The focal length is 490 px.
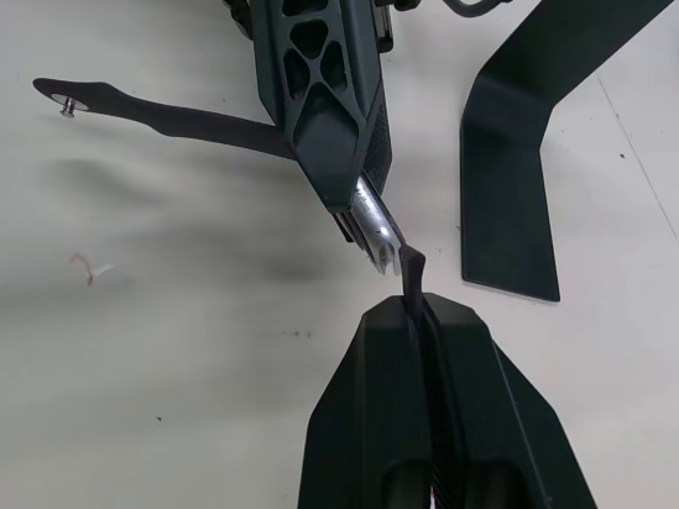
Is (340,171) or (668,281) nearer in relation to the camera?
(340,171)

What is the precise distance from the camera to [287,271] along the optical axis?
179 mm

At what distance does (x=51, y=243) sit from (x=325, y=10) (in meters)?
0.114

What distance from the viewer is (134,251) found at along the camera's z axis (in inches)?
6.45

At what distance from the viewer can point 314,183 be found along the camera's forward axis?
0.333ft

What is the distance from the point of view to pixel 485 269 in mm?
214

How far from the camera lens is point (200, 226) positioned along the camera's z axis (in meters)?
0.175

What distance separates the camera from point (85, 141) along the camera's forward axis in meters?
0.174

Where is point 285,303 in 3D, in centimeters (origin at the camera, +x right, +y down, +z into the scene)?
(-1.9, 1.8, 17.4)

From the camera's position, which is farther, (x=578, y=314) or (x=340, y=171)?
(x=578, y=314)

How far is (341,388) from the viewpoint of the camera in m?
0.072

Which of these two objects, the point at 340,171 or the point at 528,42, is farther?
the point at 528,42

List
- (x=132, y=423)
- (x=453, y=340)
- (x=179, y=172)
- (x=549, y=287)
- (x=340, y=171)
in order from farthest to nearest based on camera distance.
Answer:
(x=549, y=287)
(x=179, y=172)
(x=132, y=423)
(x=340, y=171)
(x=453, y=340)

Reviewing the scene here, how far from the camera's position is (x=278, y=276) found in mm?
178

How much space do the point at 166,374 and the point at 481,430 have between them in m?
0.117

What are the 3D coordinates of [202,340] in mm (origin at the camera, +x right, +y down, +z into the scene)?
(-44, 28, 159)

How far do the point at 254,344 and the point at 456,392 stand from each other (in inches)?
4.31

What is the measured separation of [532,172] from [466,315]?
19.9cm

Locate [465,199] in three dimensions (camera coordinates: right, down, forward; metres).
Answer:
(0.060, -0.026, 0.227)

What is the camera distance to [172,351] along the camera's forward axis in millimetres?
155

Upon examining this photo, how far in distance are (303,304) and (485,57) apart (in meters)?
0.204

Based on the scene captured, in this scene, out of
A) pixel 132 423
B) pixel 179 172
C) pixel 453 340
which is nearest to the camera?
pixel 453 340

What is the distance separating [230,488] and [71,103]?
0.404 ft
